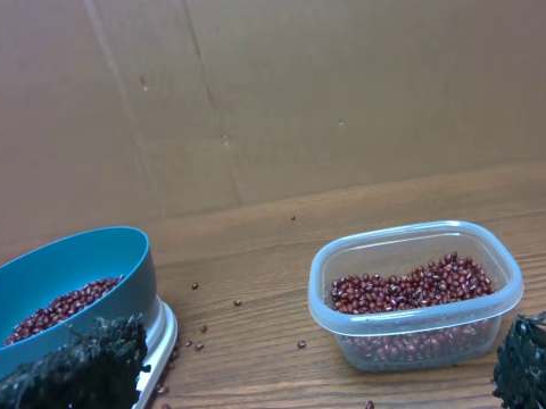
(1) Robot, how far are your fingertips from the bowl at pixel (455, 328)? Tell me briefly.
Solution: The straight-line distance between the gripper tips and the bowl at pixel (455, 328) is 196 mm.
